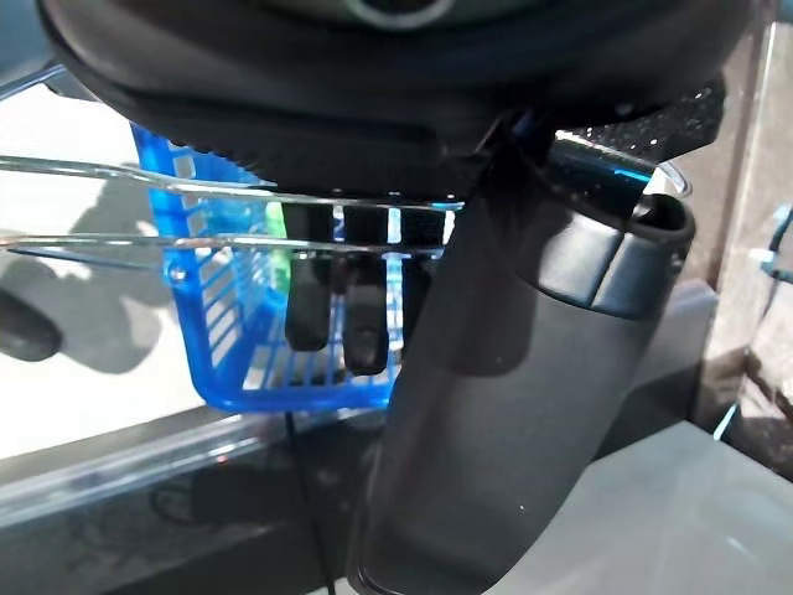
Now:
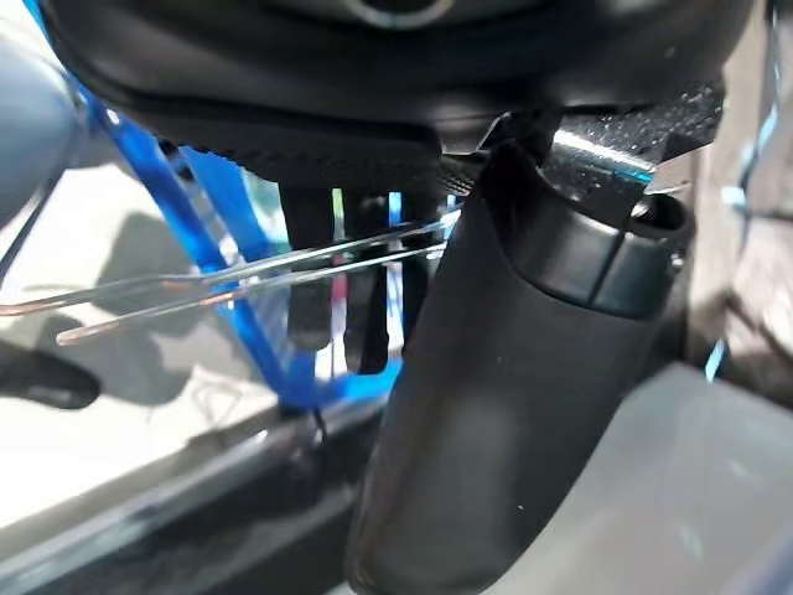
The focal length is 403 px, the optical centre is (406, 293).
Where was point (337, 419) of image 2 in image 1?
[308, 419]
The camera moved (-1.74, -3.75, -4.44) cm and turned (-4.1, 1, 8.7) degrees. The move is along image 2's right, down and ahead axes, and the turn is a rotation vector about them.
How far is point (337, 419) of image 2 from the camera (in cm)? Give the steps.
Match in image 1: (308, 419)
Lens distortion: small
With the camera's turn undone = (308, 419) rotated by (4.1, -1, -8.7) degrees = (320, 402)
Parallax in x = 320 - 337 = -17 px
Pixels from centre = 320 - 406 = -86 px
Depth = (focal length · move right - pixels from centre · move ahead) / parallax = (403 · (-1.74) - (-86) · (-4.44)) / (-17) = (-701.22 - 381.84) / (-17) = -1083.06 / (-17) = 63.7 cm
